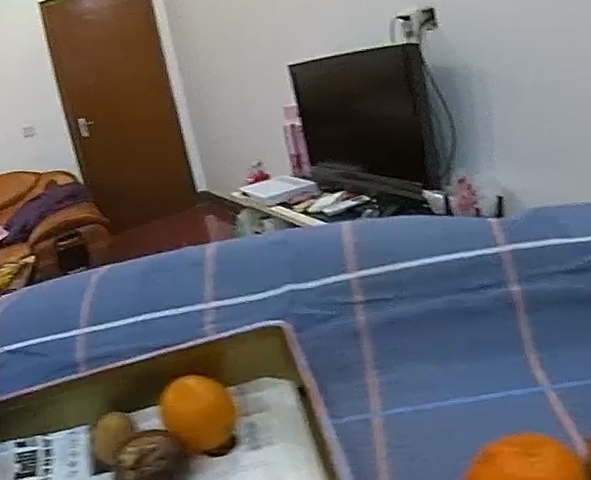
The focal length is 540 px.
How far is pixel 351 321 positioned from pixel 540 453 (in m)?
0.151

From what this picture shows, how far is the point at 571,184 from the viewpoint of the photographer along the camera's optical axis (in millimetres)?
1231

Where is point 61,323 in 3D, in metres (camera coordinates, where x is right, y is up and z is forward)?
(-0.161, -0.051, 0.342)

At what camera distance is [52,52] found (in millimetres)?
3767

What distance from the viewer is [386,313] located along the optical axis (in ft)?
0.974

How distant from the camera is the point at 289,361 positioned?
0.895 feet

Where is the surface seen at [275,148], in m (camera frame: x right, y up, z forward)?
(-0.110, 0.499, 2.893)

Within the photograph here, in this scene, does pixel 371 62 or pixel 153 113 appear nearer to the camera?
pixel 371 62

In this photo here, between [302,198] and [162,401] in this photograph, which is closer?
[162,401]

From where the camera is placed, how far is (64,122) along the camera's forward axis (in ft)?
12.787

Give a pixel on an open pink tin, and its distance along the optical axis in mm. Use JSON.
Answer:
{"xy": [337, 469], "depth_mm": 161}

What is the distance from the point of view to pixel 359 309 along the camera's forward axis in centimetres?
30.1

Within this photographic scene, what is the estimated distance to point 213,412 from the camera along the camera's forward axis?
0.795 ft

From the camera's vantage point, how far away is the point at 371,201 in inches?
69.30

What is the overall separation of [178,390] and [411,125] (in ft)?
4.641

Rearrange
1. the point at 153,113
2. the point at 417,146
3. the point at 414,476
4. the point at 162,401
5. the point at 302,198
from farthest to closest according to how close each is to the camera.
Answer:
the point at 153,113 > the point at 302,198 > the point at 417,146 > the point at 162,401 > the point at 414,476

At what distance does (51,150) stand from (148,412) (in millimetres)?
4121

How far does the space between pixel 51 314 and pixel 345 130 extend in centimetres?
162.1
